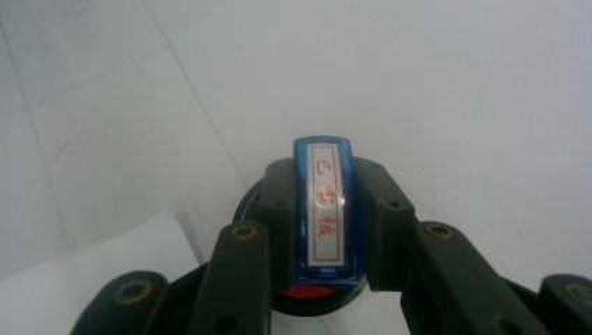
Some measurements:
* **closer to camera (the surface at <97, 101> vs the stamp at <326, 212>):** stamp at <326, 212>
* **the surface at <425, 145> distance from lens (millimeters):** 172
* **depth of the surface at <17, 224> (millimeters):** 154
